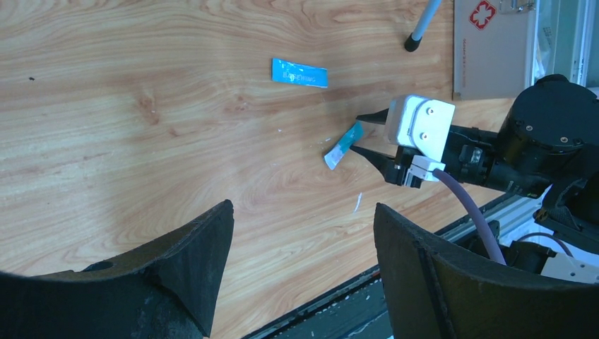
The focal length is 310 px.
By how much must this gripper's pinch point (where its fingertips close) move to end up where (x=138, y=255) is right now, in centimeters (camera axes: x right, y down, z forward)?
(-4.4, 0.5, -6.6)

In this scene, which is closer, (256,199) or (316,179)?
(256,199)

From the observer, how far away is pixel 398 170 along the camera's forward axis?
300 mm

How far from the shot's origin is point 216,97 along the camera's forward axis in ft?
1.04

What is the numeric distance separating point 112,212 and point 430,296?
11.53 inches

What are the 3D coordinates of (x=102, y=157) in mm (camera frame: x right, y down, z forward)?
(-183, -13, 272)

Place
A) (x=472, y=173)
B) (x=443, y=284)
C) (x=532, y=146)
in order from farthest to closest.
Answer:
1. (x=472, y=173)
2. (x=532, y=146)
3. (x=443, y=284)

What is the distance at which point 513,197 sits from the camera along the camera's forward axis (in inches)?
27.02

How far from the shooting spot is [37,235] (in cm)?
25.6

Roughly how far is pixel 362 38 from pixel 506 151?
9.31 inches

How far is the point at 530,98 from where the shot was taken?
0.23 meters

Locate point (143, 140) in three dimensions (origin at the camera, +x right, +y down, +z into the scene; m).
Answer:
(-0.153, -0.030, 0.288)

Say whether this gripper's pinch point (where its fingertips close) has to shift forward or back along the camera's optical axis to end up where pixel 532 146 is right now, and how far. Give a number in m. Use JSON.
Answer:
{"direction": "forward", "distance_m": 0.077}

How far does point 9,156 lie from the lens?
0.789 ft

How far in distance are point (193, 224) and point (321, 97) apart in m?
0.30

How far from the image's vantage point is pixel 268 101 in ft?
1.14

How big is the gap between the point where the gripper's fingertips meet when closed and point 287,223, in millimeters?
239

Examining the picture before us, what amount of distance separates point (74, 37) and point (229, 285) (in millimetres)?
285

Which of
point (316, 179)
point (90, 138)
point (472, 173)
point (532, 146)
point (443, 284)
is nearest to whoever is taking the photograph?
point (443, 284)

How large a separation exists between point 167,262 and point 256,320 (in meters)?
0.34

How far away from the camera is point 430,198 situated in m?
0.53

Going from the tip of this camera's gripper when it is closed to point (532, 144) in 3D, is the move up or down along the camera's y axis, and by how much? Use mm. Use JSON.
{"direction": "up", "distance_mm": 38}

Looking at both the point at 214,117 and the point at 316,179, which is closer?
the point at 214,117

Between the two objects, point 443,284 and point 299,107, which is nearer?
point 443,284

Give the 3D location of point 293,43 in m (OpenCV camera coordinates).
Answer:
(-0.013, -0.149, 0.352)

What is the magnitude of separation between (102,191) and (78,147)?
0.04 meters

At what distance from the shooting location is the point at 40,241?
0.846ft
